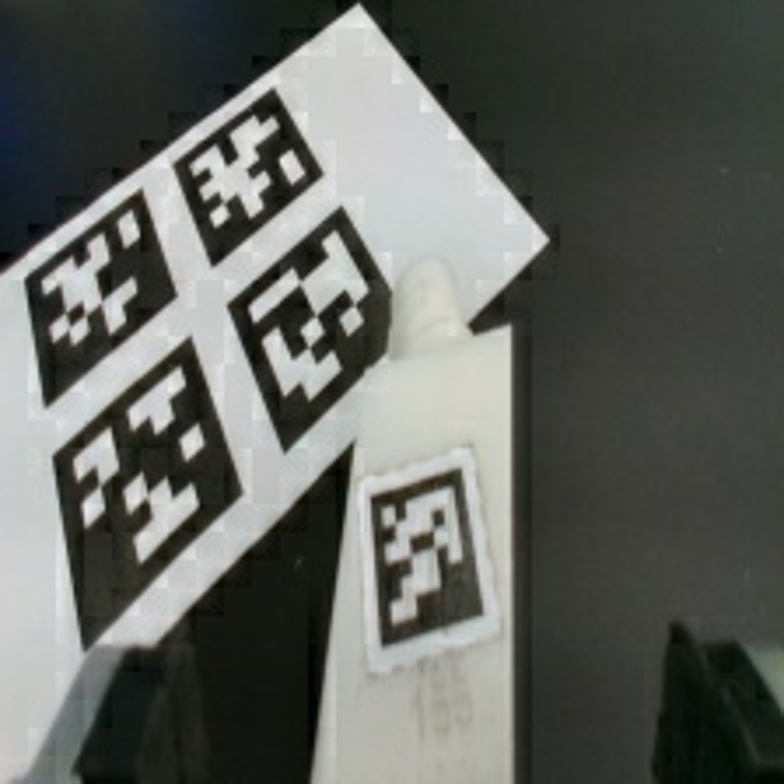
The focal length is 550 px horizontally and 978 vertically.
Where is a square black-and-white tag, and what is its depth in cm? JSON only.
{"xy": [425, 561], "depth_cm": 10.8}
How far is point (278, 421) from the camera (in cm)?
17.2
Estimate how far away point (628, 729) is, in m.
0.127
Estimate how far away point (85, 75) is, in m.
0.272
